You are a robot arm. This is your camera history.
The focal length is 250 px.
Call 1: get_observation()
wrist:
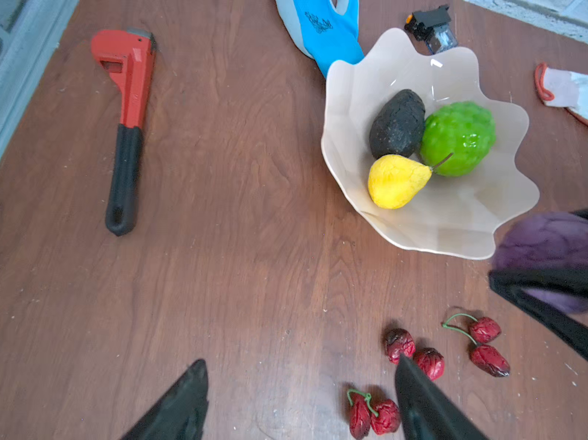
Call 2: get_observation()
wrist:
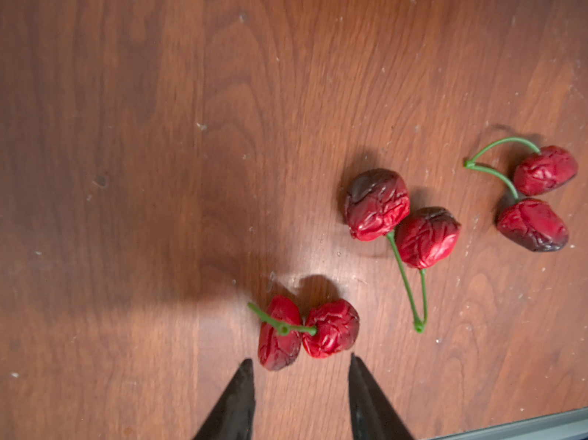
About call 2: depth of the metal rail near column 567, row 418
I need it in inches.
9.4 inches

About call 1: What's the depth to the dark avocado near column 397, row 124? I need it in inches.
10.4 inches

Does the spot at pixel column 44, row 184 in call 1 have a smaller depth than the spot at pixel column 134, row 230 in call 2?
No

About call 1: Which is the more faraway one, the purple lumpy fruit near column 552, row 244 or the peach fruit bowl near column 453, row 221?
The peach fruit bowl

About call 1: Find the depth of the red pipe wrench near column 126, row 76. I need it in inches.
11.1 inches

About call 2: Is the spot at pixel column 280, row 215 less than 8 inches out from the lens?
Yes

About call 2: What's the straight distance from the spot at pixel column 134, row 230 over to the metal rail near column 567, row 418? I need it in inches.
16.5 inches

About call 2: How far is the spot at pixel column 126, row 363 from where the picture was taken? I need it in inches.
4.8 inches

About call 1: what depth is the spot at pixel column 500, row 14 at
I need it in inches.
17.3 inches

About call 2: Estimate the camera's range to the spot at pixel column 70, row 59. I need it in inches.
3.7 inches

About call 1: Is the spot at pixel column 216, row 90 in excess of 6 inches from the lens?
Yes

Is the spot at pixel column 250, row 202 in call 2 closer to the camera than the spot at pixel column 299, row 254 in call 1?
Yes

